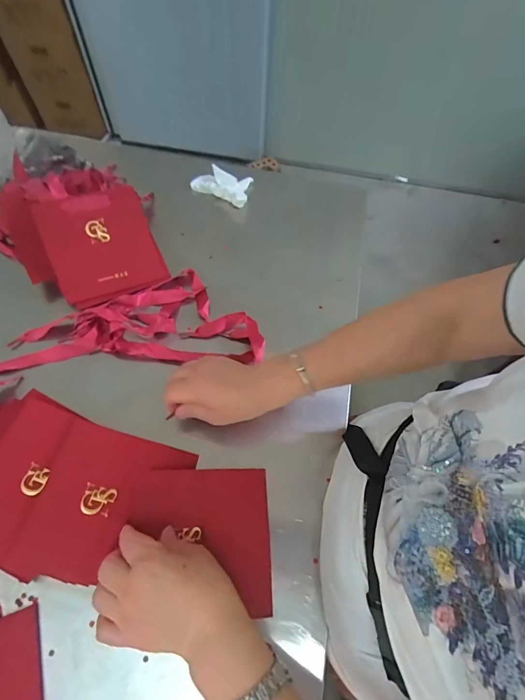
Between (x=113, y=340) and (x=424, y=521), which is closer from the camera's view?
(x=424, y=521)

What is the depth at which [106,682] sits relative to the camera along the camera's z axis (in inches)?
12.72

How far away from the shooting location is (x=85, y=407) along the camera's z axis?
51.2 centimetres

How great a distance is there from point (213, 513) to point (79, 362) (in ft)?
0.915

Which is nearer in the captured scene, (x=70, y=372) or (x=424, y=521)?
(x=424, y=521)

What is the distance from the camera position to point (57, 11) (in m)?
1.515

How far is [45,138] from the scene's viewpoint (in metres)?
0.638

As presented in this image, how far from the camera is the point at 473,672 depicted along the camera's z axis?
0.193m

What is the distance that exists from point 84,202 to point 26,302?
0.238 m

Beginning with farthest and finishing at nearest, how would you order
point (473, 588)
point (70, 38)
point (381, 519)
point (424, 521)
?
1. point (70, 38)
2. point (381, 519)
3. point (424, 521)
4. point (473, 588)

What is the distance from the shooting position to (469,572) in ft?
0.724

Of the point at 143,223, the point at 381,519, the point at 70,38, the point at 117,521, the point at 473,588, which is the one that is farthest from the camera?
the point at 70,38

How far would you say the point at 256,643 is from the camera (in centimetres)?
26.4

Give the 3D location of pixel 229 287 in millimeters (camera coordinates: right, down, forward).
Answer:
(-79, -150, 863)

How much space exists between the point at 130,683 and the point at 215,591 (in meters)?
0.143

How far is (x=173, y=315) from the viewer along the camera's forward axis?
523 millimetres

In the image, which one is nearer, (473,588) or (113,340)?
(473,588)

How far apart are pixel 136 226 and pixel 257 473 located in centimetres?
39.5

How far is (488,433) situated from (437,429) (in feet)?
0.320

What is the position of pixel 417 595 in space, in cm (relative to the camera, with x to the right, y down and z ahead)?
(9.8, 15.5, 22.6)

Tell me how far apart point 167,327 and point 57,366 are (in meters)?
0.157

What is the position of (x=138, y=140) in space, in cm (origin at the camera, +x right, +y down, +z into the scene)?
(-71.2, -120.6, 205.6)

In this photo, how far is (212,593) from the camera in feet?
0.930
